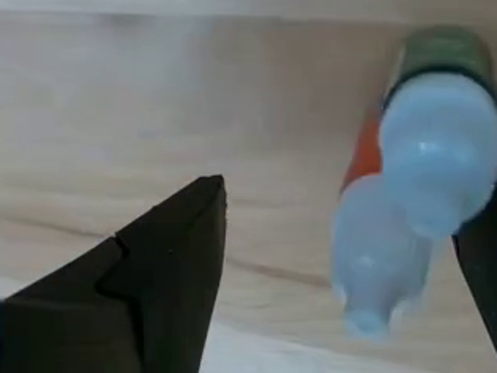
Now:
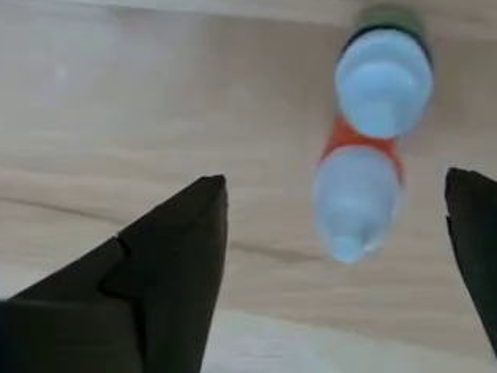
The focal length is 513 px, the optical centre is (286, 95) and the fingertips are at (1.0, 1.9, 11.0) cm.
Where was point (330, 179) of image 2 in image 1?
[350, 225]
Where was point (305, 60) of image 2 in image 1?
[332, 67]
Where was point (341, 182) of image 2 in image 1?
[361, 236]
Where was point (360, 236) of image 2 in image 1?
[384, 308]
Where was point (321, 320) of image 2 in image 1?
[362, 351]
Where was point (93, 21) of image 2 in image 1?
[84, 31]
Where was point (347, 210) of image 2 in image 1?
[368, 272]
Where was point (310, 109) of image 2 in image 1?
[338, 123]
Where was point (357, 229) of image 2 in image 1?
[380, 300]
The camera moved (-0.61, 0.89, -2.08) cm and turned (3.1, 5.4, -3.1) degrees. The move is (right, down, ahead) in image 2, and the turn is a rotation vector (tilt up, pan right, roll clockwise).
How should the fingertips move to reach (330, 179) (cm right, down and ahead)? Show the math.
Same point in image 1: (350, 225)
Lens distortion: small
Corrected for the turn = (350, 225) rotated by (-3.1, -5.4, 3.1) degrees = (294, 256)
Parallax in y = 256 - 179 = 77 px
Pixels from centre = 256 - 95 = 161 px
Depth = (focal length × move down - pixels from centre × move ahead) / parallax = (513 × 0.89 - 161 × (-2.08)) / 77 = (456.57 - (-334.88)) / 77 = 791.45 / 77 = 10.3 cm
Right of the camera = (x - centre x) × depth / focal length = (330 - 286) × 10.3 / 513 = 0.9 cm
Down from the camera = (y - centre y) × depth / focal length = (179 - 95) × 10.3 / 513 = 1.7 cm
From the fingertips = (right, down, depth) - fingertips = (0.9, 1.7, 10.3) - (1.0, 1.9, 11.0) = (-0.1, -0.2, -0.7) cm
Between the fingers? yes
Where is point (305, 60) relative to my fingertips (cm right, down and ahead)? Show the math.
Same point in image 1: (332, 67)
Lens distortion: small
Corrected for the turn = (332, 67) rotated by (-3.1, -5.4, 3.1) degrees = (284, 96)
Parallax in y = 96 - 60 = 36 px
Pixels from centre = 96 - 95 = 1 px
Depth = (focal length × move down - pixels from centre × move ahead) / parallax = (513 × 0.89 - 1 × (-2.08)) / 36 = (456.57 - (-2.08)) / 36 = 458.65 / 36 = 12.7 cm
Right of the camera = (x - centre x) × depth / focal length = (305 - 286) × 12.7 / 513 = 0.5 cm
Down from the camera = (y - centre y) × depth / focal length = (60 - 95) × 12.7 / 513 = -0.9 cm
From the fingertips = (right, down, depth) - fingertips = (0.5, -0.9, 12.7) - (1.0, 1.9, 11.0) = (-0.5, -2.8, 1.7) cm
Between the fingers? no
